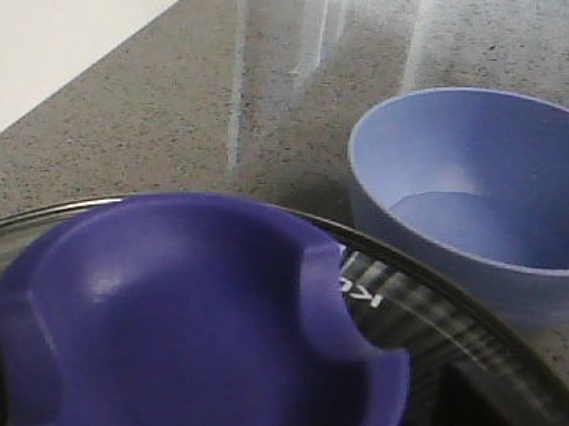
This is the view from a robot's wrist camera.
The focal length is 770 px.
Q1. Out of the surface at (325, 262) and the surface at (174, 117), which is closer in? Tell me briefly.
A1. Should be the surface at (325, 262).

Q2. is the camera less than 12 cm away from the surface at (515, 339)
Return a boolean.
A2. false

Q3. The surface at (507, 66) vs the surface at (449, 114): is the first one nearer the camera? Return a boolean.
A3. false

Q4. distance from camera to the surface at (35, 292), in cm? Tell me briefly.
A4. Around 11.4 cm.

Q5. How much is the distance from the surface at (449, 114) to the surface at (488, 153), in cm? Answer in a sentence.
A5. That's roughly 3.4 cm.

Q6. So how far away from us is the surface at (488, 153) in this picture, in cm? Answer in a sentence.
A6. The depth is 44.6 cm.

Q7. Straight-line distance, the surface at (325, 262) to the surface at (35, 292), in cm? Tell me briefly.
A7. Looks like 4.6 cm.

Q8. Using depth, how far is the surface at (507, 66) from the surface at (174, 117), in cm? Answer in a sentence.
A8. My estimate is 26.8 cm.

